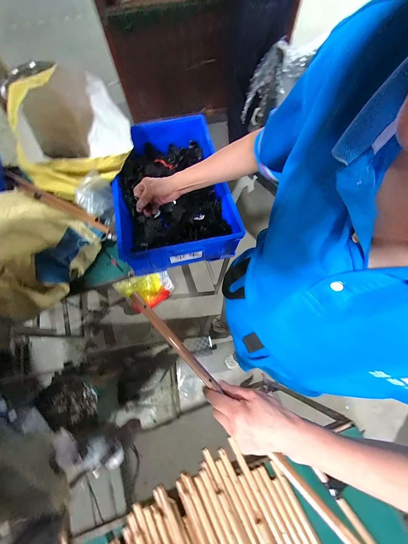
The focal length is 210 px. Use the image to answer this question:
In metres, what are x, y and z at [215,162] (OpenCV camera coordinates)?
(0.025, -0.247, 0.466)

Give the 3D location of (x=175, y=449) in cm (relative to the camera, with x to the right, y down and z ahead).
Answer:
(-15.9, 99.0, 114.6)

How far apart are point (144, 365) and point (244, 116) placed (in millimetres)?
1469

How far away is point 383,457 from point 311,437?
0.258 feet

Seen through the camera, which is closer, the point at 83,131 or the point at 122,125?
the point at 122,125

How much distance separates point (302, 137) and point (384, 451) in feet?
1.295

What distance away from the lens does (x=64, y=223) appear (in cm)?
58.2

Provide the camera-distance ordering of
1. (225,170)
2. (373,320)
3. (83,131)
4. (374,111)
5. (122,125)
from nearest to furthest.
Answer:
1. (374,111)
2. (373,320)
3. (225,170)
4. (122,125)
5. (83,131)

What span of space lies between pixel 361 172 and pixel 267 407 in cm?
30.2

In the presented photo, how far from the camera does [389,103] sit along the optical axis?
5.49 inches

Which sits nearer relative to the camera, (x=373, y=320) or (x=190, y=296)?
(x=373, y=320)

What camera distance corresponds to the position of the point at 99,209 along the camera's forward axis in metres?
0.604

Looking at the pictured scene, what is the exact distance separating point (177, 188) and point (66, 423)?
0.563 meters

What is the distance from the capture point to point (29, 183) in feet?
2.412

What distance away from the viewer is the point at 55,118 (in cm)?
64.0

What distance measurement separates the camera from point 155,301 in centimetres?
123.5

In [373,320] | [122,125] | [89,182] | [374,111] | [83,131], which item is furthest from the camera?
[83,131]

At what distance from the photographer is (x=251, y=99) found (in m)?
1.105

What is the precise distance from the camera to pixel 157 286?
4.133 feet

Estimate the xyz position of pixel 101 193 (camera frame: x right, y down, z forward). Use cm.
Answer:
(-30.1, -23.1, 60.2)

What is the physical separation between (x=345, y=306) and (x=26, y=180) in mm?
1019

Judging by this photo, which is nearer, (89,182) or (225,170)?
(225,170)

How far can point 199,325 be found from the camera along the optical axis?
1390mm
